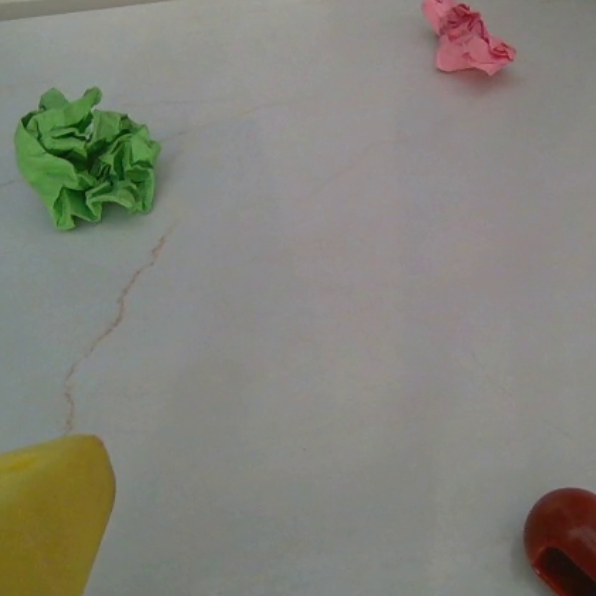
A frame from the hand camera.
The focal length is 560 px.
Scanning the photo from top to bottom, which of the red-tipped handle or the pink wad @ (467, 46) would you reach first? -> The pink wad
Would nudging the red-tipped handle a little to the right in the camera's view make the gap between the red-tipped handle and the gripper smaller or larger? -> Larger
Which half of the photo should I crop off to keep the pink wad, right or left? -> Left
